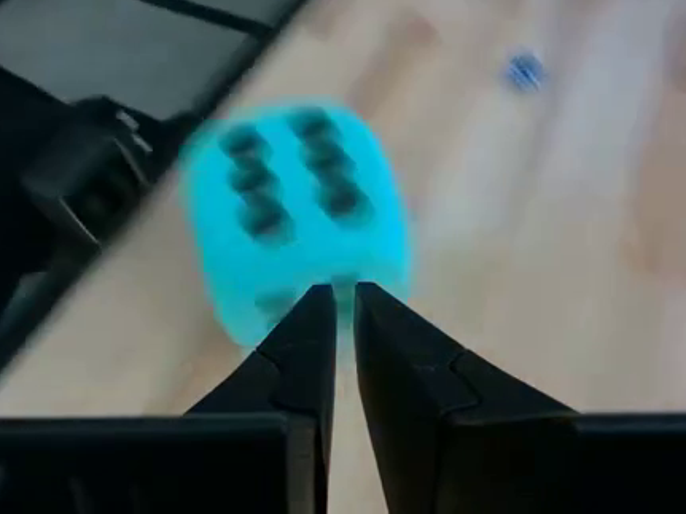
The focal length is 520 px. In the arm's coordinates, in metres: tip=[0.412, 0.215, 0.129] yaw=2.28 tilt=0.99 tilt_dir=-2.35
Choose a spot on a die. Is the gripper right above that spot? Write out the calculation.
Die: at (293, 201)
Going straight down, the gripper lands at: (366, 452)
Error right in the picture ~ -0.020 m
Error up in the picture ~ 0.069 m
Picture right, in the arm's axes = (cos(yaw), sin(yaw)) = (cos(2.28), sin(2.28)) = (-0.651, 0.759)
Picture up, in the arm's axes = (-sin(yaw), cos(yaw)) = (-0.759, -0.651)
Move = error right * picture right + error up * picture up = -0.020 * (-0.651, 0.759) + 0.069 * (-0.759, -0.651) = (-0.039, -0.060) m
Goal = tip + move = (0.412, 0.215) + (-0.039, -0.060) = (0.373, 0.155) m
Distance to move = sqrt((-0.039)**2 + (-0.060)**2) = 0.072 m
Lined up (within 0.02 m)? 0.072 >= 0.02, so no
